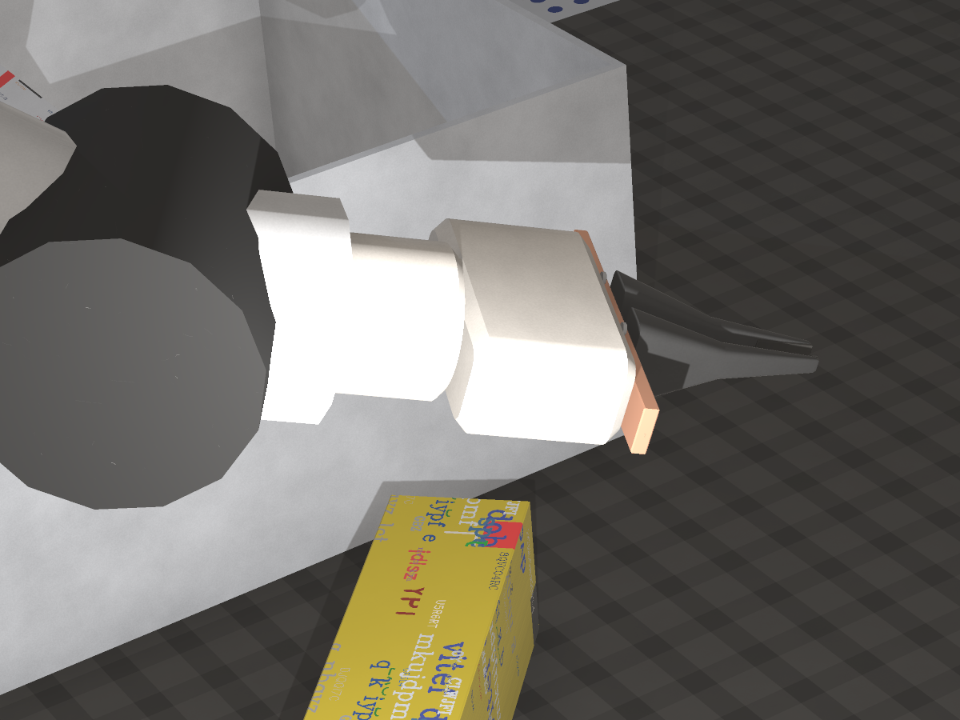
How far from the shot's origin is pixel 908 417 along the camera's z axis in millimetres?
1699

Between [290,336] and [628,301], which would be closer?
[290,336]

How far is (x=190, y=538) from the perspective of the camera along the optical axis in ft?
5.127

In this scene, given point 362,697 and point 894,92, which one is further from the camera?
point 894,92

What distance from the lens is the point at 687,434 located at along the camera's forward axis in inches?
66.92

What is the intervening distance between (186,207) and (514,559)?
465 millimetres

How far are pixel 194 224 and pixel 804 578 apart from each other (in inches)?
23.97

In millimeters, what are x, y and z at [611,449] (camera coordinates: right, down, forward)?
(72, 49, 1692)

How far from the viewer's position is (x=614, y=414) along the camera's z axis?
3.636 ft

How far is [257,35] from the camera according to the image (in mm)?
1945

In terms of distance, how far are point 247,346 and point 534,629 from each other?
52.6 centimetres

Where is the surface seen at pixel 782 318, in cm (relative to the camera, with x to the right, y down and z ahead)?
(17.6, -2.4, 180.2)

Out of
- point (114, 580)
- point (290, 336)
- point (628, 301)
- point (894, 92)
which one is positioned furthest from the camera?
point (894, 92)

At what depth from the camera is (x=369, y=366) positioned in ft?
3.610

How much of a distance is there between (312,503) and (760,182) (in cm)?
47.8

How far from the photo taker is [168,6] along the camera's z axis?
6.233 feet

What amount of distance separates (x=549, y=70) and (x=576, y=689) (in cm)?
34.9

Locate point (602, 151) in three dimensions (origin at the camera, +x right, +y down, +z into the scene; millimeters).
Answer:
(64, -109, 1613)

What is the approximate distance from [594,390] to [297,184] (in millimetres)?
442

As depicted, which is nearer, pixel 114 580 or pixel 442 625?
pixel 442 625

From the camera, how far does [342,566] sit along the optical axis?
63.47 inches

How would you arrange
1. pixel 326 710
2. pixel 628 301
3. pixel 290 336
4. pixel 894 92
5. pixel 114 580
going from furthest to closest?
pixel 894 92 → pixel 114 580 → pixel 326 710 → pixel 628 301 → pixel 290 336

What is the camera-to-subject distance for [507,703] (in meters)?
1.474
